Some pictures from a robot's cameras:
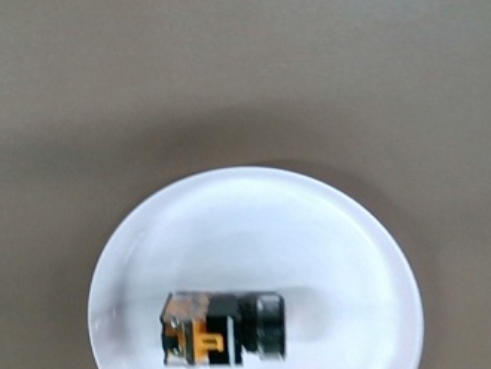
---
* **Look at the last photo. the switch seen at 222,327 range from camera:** 299 mm.
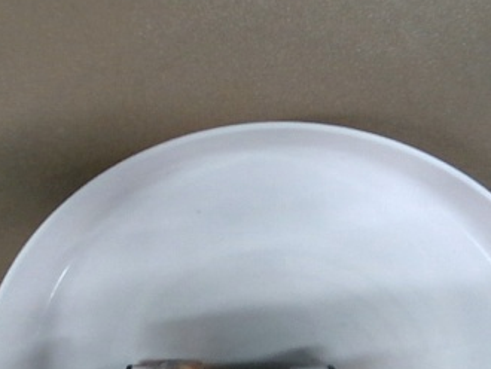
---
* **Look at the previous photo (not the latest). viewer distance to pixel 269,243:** 319 mm.
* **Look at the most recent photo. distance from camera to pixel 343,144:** 159 mm.
